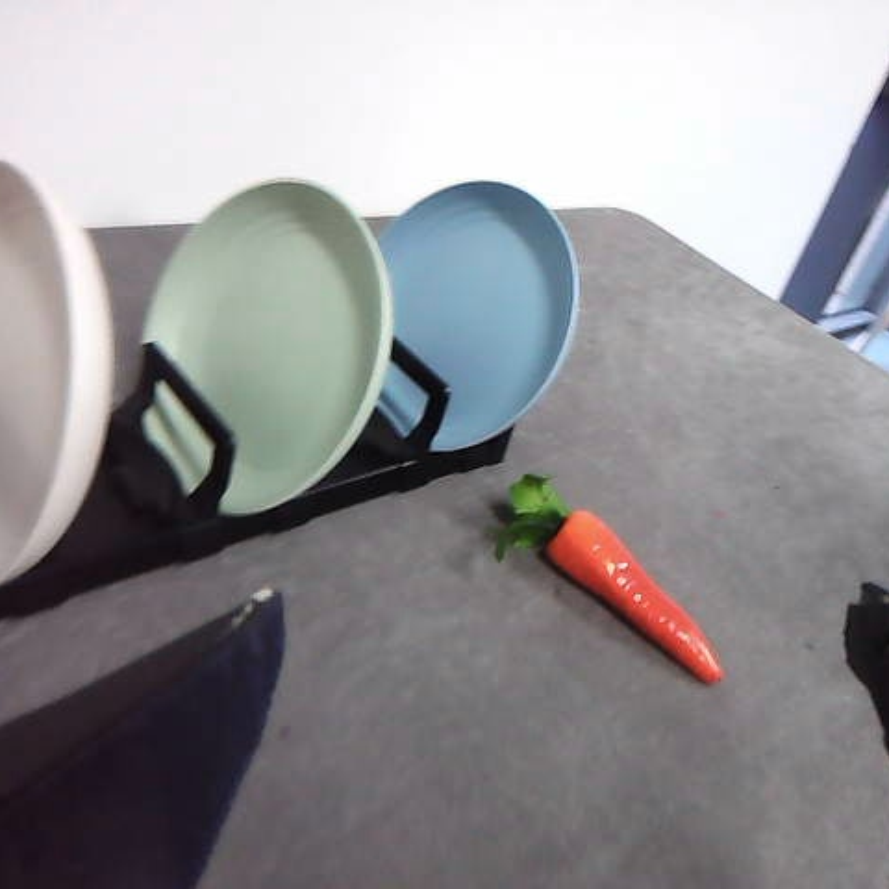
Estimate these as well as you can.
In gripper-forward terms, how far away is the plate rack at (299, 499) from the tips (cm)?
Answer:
The plate rack at (299, 499) is 36.3 cm ahead.
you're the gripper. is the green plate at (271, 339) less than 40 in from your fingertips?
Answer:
yes
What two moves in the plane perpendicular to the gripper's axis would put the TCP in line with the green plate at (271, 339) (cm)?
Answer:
Move the gripper 18.7 cm to the left and 5.0 cm down.
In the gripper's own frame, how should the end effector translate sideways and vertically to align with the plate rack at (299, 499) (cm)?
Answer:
The sideways and vertical offset from the gripper's axis to the plate rack at (299, 499) is 16.9 cm to the left and 14.2 cm down.
